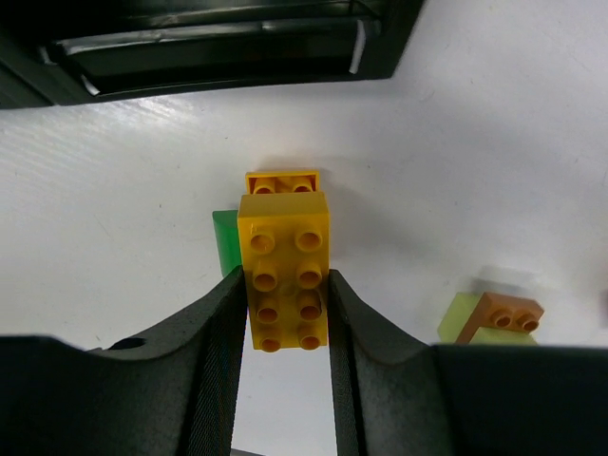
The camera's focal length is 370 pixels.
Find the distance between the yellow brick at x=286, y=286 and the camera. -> ~5.3 inches
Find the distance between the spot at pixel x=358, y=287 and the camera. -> ~8.3 inches
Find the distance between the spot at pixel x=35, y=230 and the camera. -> ~7.3 inches
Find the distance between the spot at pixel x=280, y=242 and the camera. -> ~5.0 inches
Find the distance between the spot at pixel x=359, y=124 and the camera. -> ~6.6 inches
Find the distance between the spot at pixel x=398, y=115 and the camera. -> ~6.5 inches
